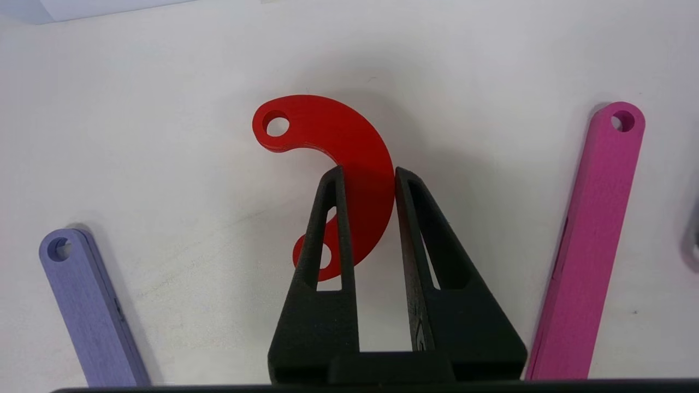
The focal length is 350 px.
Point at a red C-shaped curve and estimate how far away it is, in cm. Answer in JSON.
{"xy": [331, 130], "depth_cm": 13.0}
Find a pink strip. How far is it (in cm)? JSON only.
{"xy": [574, 303], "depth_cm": 13.4}
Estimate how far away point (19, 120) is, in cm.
16.3
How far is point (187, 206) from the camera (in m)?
0.153
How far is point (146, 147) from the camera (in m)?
0.158
